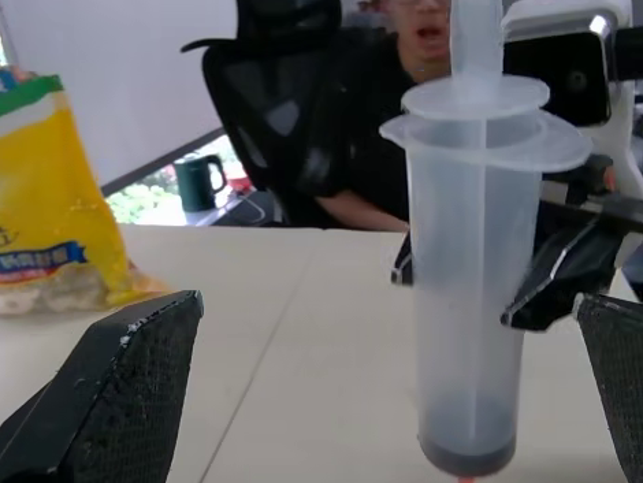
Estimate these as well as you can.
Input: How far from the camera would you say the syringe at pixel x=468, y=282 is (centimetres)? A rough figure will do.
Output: Around 17 cm
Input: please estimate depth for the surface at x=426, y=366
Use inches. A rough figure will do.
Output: Around 8 in
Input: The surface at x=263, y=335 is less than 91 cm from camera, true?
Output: Yes
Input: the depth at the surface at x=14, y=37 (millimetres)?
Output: Around 965 mm
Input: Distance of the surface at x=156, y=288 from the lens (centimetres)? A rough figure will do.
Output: Around 64 cm
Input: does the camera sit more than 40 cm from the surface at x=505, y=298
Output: No
